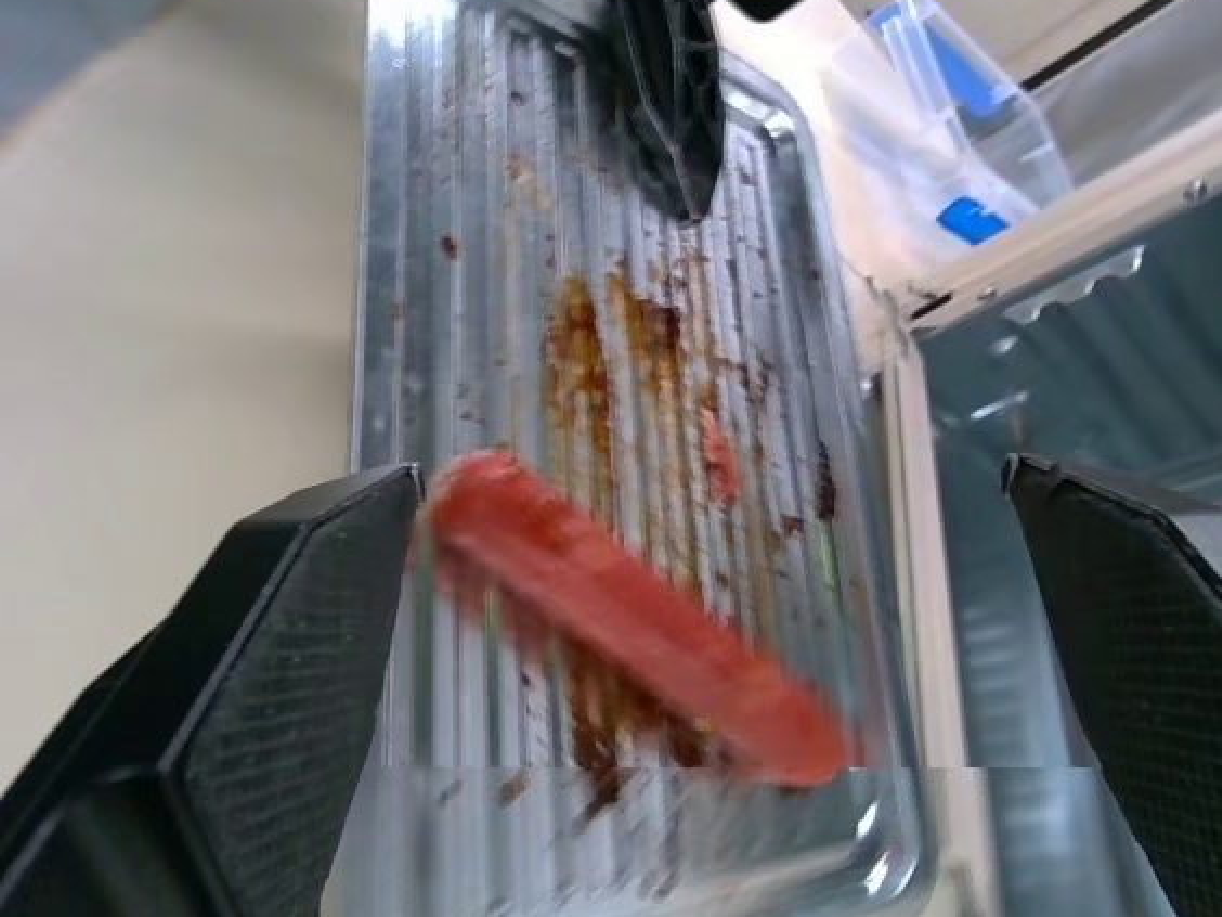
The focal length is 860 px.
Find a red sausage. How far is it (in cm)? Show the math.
Position in the image: (492, 514)
Opposite edges: (610, 660), (670, 583)
Apparent size = √((670 - 610)² + (660 - 583)²) = 98 px
True size ≈ 1.8 cm
Depth = focal length × true size / apparent size = 860 × 1.8 / 98 = 15.8 cm
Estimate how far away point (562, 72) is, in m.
0.201
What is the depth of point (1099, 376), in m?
0.402
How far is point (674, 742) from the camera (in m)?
0.167
